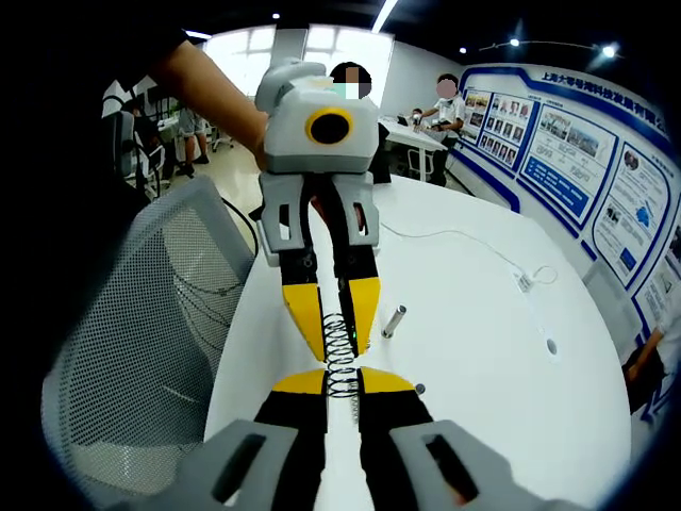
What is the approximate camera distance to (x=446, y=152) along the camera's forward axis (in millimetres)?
2225

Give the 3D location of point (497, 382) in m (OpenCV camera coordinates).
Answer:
(0.230, 0.179, 0.244)

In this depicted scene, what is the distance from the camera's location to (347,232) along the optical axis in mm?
149

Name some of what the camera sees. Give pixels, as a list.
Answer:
- spring (341,358)
- grey mesh chair (139,351)

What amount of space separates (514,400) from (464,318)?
0.563ft

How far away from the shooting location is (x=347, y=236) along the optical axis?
149 mm

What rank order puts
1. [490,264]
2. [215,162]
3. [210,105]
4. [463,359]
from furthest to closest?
1. [215,162]
2. [490,264]
3. [463,359]
4. [210,105]

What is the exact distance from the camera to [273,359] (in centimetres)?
24.0

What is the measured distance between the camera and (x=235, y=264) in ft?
1.107

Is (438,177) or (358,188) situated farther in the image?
(438,177)

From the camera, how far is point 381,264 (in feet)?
1.298

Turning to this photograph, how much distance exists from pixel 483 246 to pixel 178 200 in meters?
0.657

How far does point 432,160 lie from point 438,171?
0.210 metres

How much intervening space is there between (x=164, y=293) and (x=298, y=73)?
27.2 cm

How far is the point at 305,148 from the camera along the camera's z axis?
128 mm

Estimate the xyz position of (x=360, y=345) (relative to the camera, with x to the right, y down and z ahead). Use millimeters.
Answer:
(10, 51, 133)

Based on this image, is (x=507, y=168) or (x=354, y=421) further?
(x=507, y=168)

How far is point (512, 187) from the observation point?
2164 mm
